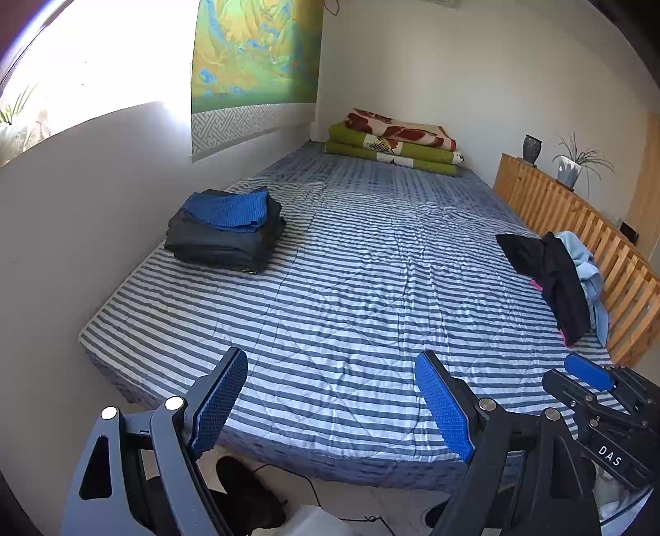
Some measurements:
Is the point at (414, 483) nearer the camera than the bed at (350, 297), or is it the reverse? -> The point at (414, 483)
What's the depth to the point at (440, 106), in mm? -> 1495 millimetres
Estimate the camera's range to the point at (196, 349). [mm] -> 381 millimetres
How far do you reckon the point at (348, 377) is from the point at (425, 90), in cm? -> 205.1 centimetres
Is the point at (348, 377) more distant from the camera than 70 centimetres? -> No
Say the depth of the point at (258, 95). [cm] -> 87.7 centimetres
